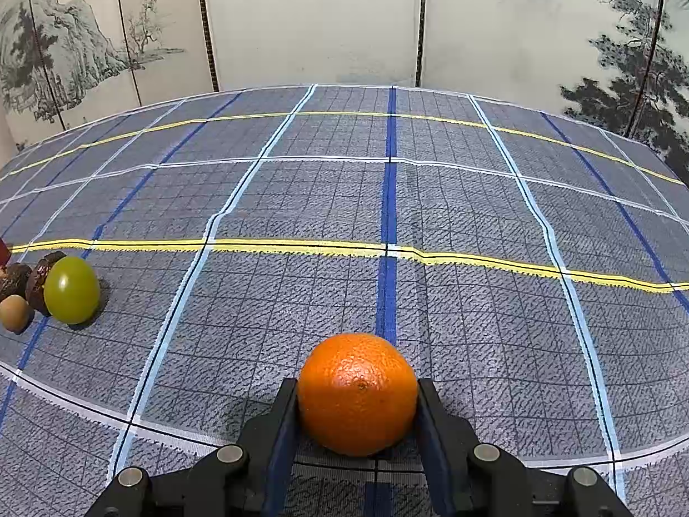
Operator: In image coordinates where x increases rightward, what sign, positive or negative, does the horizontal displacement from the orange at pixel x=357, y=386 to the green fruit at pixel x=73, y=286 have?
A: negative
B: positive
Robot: A
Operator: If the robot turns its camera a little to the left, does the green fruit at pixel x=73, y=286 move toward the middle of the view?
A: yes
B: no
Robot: A
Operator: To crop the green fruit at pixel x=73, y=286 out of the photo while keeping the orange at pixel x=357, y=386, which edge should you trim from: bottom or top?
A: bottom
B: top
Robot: B
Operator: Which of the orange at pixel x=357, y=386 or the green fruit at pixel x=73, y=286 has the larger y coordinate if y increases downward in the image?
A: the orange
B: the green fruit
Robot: A
